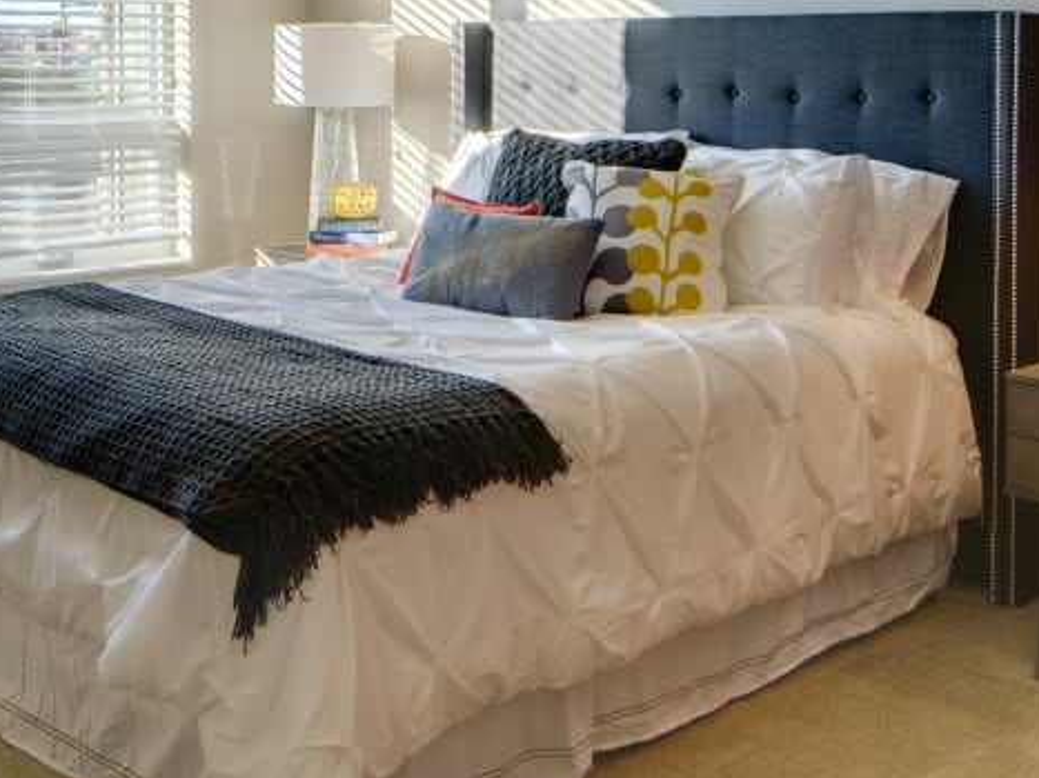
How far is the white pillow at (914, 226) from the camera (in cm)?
357.8
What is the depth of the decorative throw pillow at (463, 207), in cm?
379.5
